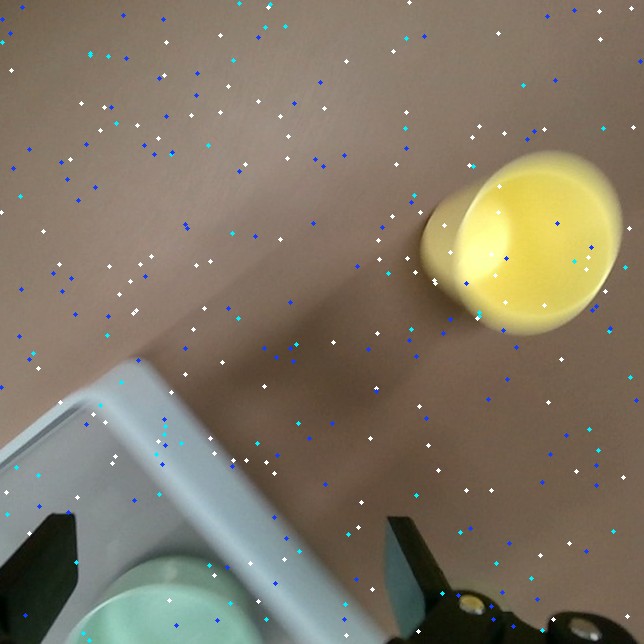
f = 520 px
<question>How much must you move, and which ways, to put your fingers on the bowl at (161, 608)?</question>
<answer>Left: 60 mm / down: 140 mm / forward: 169 mm</answer>
